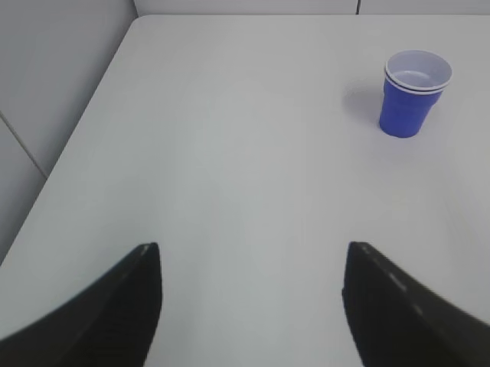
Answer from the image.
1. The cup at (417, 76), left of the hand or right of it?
right
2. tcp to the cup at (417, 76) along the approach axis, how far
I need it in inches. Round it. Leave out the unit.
14
